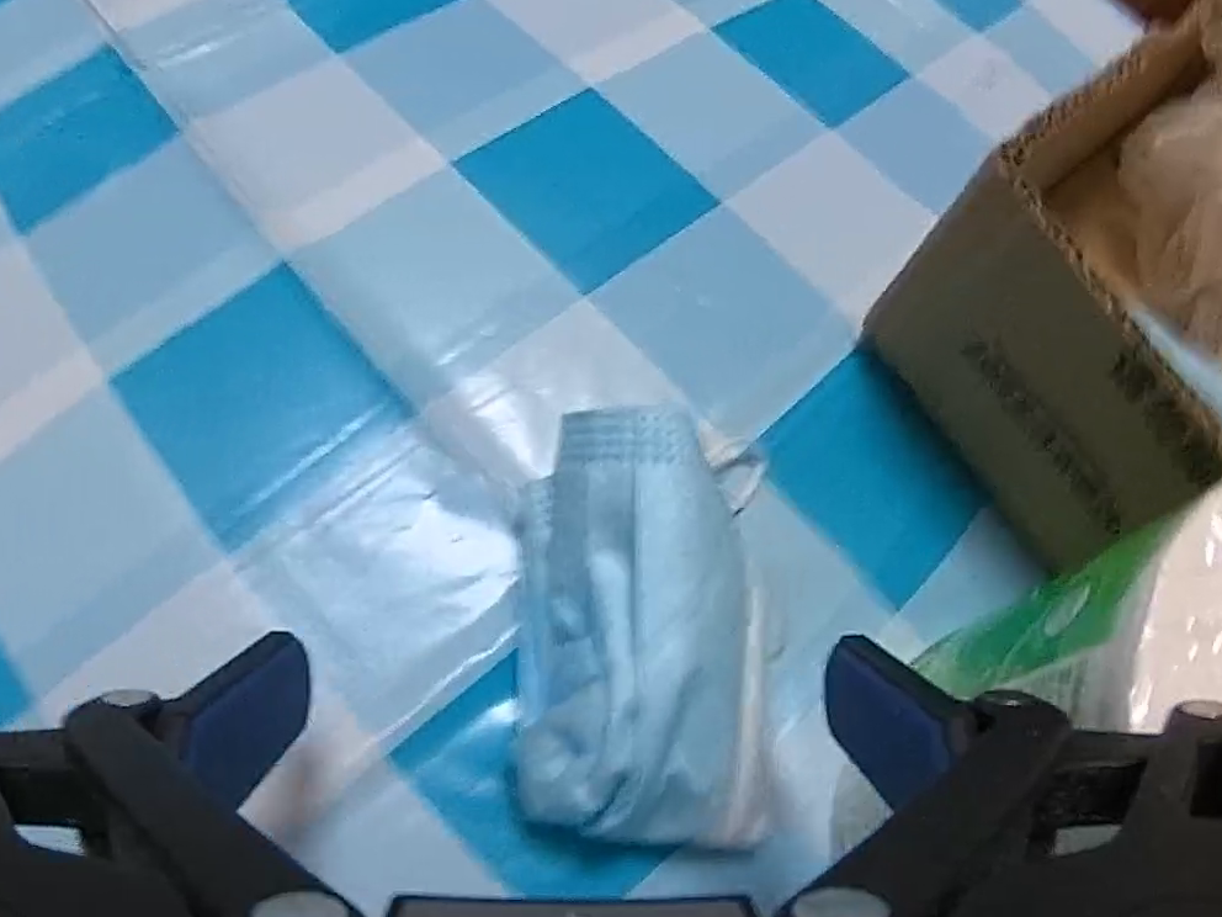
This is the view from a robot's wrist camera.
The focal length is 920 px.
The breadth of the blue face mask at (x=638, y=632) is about 4.9 cm.
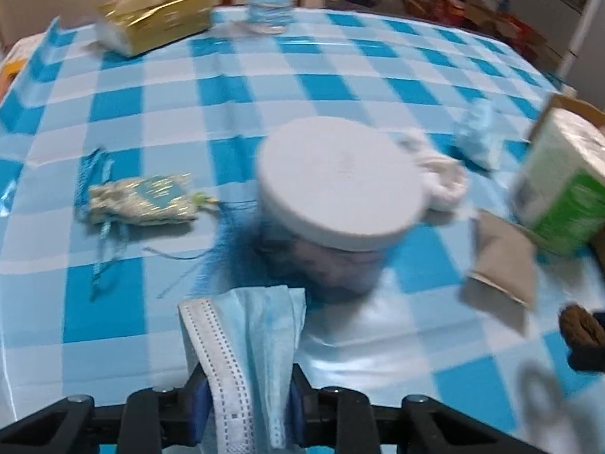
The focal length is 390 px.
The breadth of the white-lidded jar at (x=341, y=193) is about 8.4 cm.
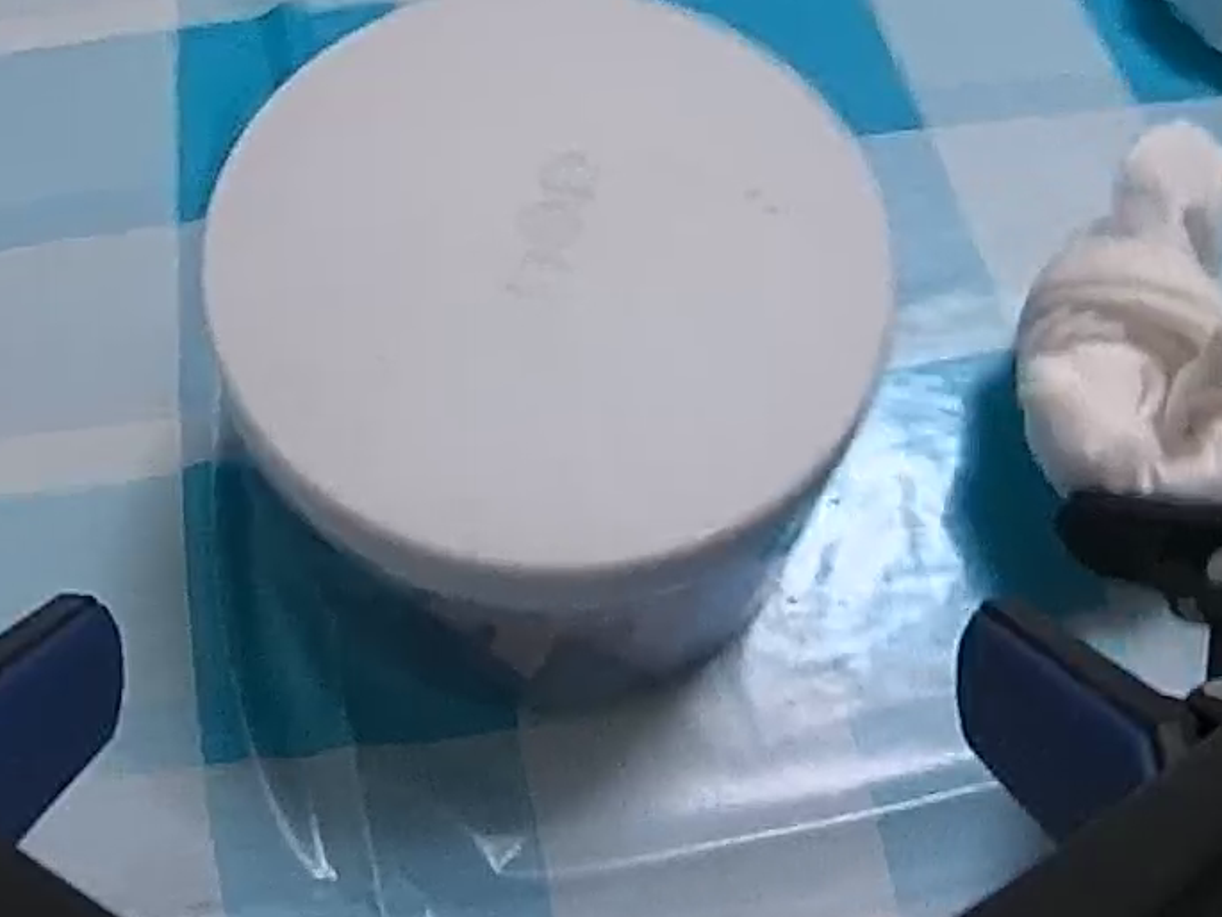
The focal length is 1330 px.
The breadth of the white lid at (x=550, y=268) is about 9.8 cm.
